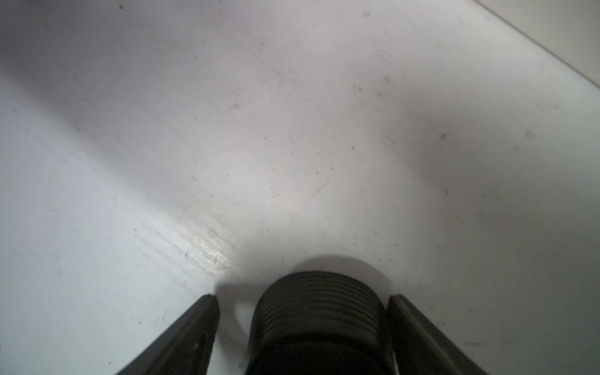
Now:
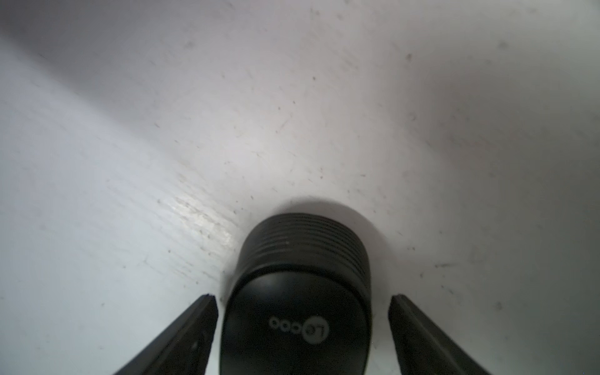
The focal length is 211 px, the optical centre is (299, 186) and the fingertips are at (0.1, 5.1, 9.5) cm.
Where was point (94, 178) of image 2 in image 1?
[121, 226]
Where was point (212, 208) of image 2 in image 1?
[240, 266]
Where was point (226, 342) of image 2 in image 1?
out of view
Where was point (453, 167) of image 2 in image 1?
[484, 243]
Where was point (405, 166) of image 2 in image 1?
[437, 240]
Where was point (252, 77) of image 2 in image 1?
[293, 142]
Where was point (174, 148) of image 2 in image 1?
[209, 202]
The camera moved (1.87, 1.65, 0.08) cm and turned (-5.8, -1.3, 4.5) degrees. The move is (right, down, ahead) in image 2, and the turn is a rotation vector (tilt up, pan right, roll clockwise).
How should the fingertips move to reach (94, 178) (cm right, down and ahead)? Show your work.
In image 1: (121, 226)
Lens distortion: small
Corrected for the turn = (121, 226) rotated by (5.8, 1.3, -4.5) degrees = (135, 217)
Shift in x = 135 - 94 = 41 px
Pixels from centre = 135 - 299 = -164 px
Depth = (focal length · move right - pixels from centre · move ahead) / shift = (211 · 1.87 - (-164) · 0.08) / 41 = (394.57 - (-13.12)) / 41 = 407.69 / 41 = 9.9 cm
Right of the camera = (x - centre x) · depth / focal length = (94 - 299) · 9.9 / 211 = -9.6 cm
Down from the camera = (y - centre y) · depth / focal length = (178 - 186) · 9.9 / 211 = -0.4 cm
Offset = (right, down, depth) - fingertips = (-9.6, -0.4, 9.9) - (0.1, 5.1, 9.5) = (-9.7, -5.5, 0.4) cm
Between the fingers? no
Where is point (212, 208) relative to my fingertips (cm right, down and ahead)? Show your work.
In image 1: (240, 266)
Lens distortion: small
Corrected for the turn = (240, 266) rotated by (5.8, 1.3, -4.5) degrees = (252, 246)
Shift in x = 252 - 212 = 40 px
Pixels from centre = 252 - 299 = -47 px
Depth = (focal length · move right - pixels from centre · move ahead) / shift = (211 · 1.87 - (-47) · 0.08) / 40 = (394.57 - (-3.76)) / 40 = 398.33 / 40 = 10.0 cm
Right of the camera = (x - centre x) · depth / focal length = (212 - 299) · 10.0 / 211 = -4.1 cm
Down from the camera = (y - centre y) · depth / focal length = (208 - 186) · 10.0 / 211 = 1.0 cm
Offset = (right, down, depth) - fingertips = (-4.1, 1.0, 10.0) - (0.1, 5.1, 9.5) = (-4.2, -4.1, 0.5) cm
Between the fingers? no
